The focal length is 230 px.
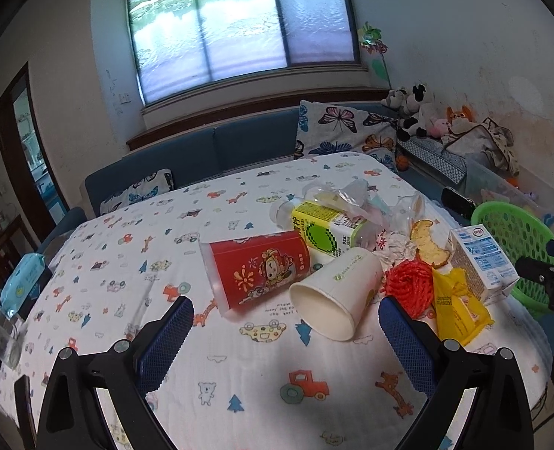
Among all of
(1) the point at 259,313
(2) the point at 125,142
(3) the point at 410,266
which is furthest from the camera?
(2) the point at 125,142

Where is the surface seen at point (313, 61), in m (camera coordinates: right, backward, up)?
(0.309, -1.673, 1.470)

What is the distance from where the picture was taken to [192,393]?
17.5 cm

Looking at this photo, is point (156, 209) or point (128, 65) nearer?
point (156, 209)

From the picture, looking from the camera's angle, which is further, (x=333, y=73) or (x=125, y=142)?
(x=333, y=73)

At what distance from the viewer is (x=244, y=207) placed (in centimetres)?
45.3

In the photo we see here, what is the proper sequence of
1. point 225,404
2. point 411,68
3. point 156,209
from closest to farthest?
point 225,404 < point 156,209 < point 411,68

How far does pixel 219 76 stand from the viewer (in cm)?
166.8

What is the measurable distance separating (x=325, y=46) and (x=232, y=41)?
2.691ft

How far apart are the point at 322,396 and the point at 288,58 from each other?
2.199m

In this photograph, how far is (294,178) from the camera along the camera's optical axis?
52.8cm

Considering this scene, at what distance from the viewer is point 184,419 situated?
0.149 m

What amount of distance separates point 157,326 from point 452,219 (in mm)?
433

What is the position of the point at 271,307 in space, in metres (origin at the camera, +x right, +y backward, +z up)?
(-0.006, -0.255, -0.095)

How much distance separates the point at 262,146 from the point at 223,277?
1158mm

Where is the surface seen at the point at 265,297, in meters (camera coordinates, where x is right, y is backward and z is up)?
(-0.014, -0.267, -0.087)

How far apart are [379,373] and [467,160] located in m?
0.907

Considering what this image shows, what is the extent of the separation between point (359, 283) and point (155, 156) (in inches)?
55.53

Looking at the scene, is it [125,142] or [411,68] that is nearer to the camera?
[411,68]

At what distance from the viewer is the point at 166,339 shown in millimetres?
78

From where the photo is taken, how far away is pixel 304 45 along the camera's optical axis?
1.581 metres

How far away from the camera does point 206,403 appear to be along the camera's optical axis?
0.543 ft

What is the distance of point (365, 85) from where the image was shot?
171.8cm
